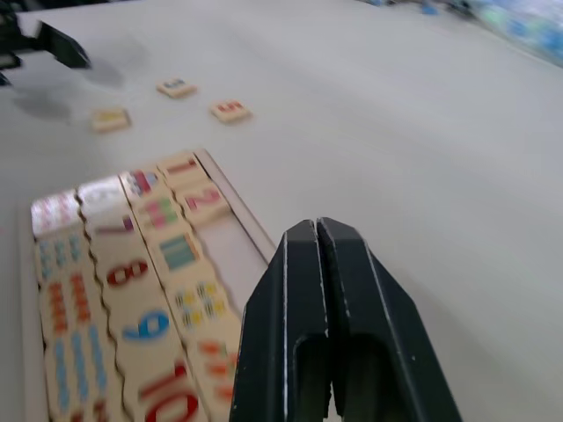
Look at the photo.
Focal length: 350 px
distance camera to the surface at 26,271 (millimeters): 189
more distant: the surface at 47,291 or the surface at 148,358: surface at 47,291
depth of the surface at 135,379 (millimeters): 146
